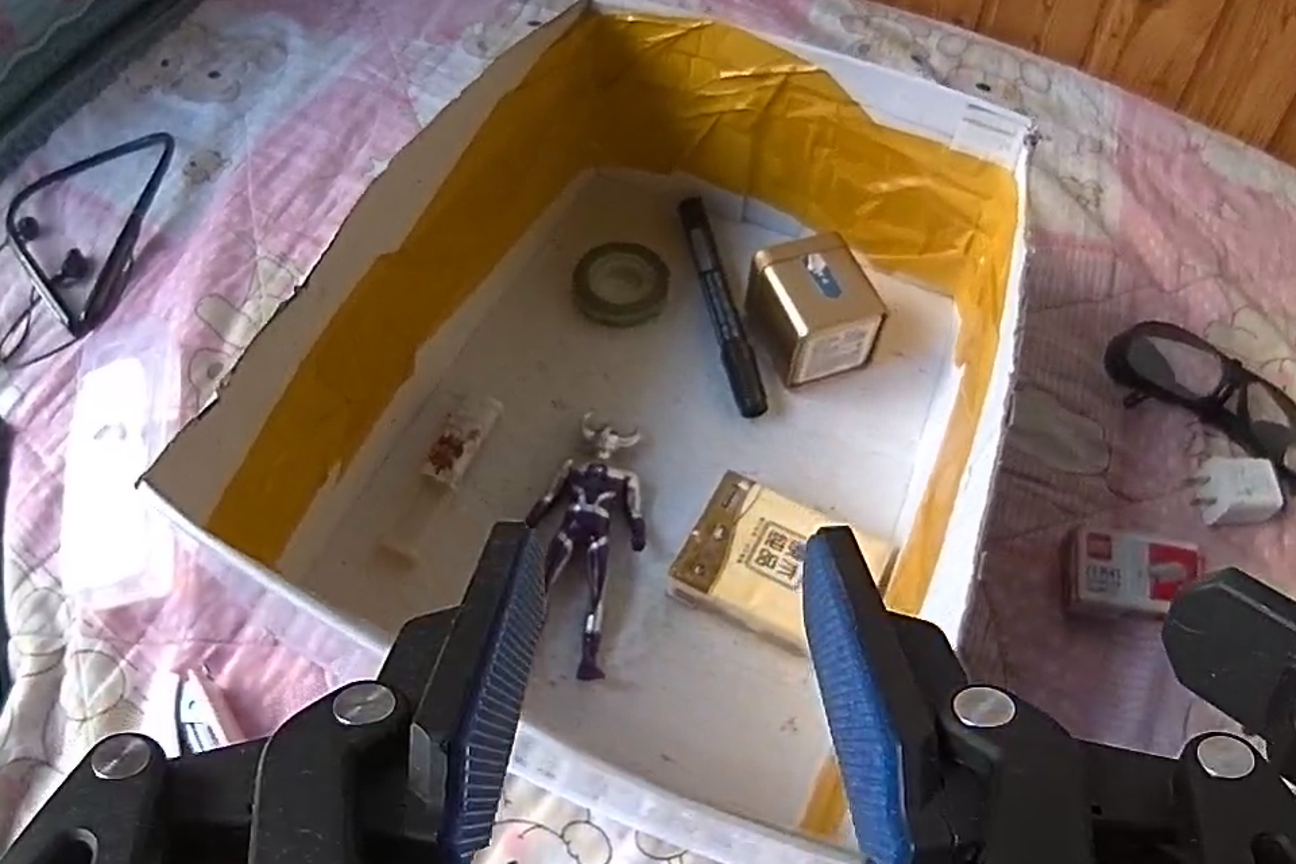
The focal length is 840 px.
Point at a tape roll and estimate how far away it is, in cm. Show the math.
Position in the image: (623, 283)
Opposite edges: (571, 284), (669, 284)
Size in the image = 669 - 571 = 98 px
Physical size ~ 4.8 cm
Depth = focal length * physical size / size in the image = 840 * 4.8 / 98 = 41.1 cm
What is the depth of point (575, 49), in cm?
38.7
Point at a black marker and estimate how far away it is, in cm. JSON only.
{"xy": [720, 303], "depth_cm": 39.6}
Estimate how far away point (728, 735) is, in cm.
28.4
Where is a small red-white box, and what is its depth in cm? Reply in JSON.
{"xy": [1136, 573], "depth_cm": 31.2}
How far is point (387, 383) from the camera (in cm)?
33.4
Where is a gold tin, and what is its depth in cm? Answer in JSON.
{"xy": [815, 324], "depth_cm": 35.1}
